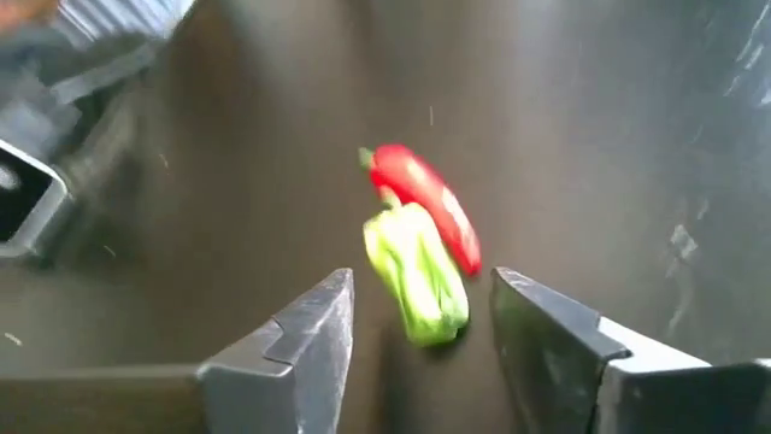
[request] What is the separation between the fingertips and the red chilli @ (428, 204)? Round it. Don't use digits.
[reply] Three centimetres.
